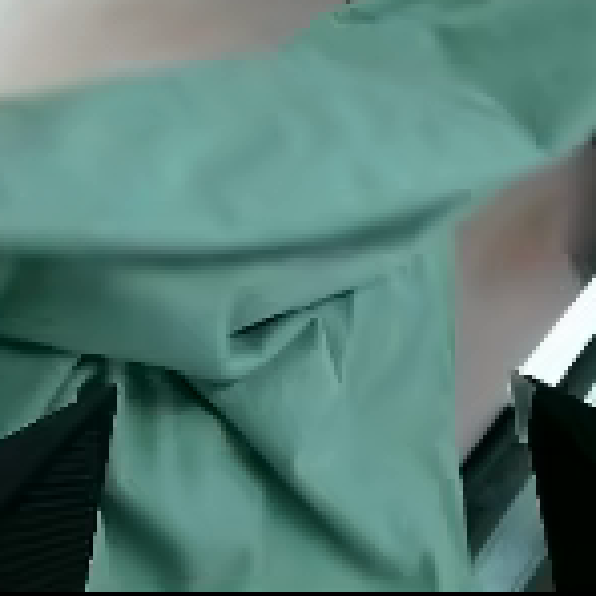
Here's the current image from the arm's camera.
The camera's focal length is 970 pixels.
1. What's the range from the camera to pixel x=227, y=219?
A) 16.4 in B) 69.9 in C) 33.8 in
A
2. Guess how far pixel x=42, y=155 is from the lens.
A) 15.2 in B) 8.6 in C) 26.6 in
A
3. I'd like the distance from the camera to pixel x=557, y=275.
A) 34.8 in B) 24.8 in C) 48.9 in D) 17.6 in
B
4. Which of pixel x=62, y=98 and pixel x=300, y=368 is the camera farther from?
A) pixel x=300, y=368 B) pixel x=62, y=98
A
